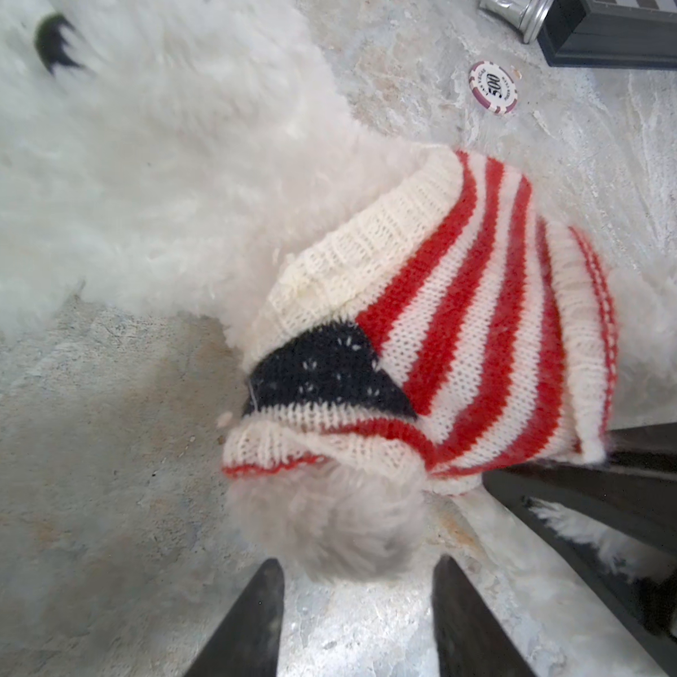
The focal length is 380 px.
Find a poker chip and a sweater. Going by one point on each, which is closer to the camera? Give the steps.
Poker chip: at (494, 90), depth ~ 27.5 cm
Sweater: at (430, 337), depth ~ 10.4 cm
Compare the depths: 10.4 < 27.5
Closer to the camera: sweater
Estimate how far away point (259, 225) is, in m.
0.111
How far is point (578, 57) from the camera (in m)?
0.316
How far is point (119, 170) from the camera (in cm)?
10.5
